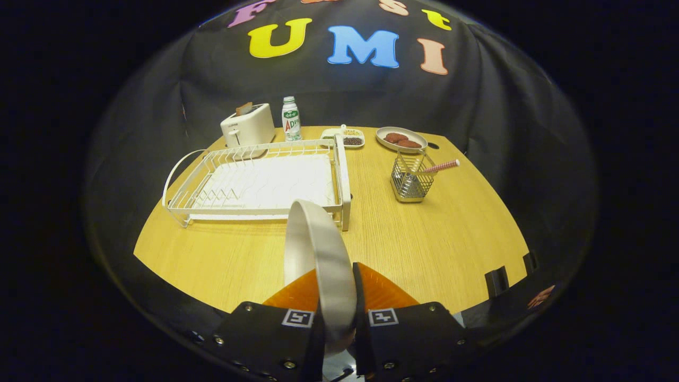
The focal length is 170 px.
i need the depth for the dish rack seen at <264, 180>
In inches, please.
Answer:
16.4
what is distance between the plate seen at <318, 255> and the dish rack seen at <264, 180>
In inches, please.
Answer:
15.2
Can you estimate how far the surface at <277, 312> is from the table seen at <451, 239>, in inches?
Answer:
13.4
Please report the distance between the lens and the surface at <267, 219>. In inches, please.
Answer:
12.8
The surface at <284, 127> is how far from the surface at <358, 228>, in inches?
Answer:
17.2
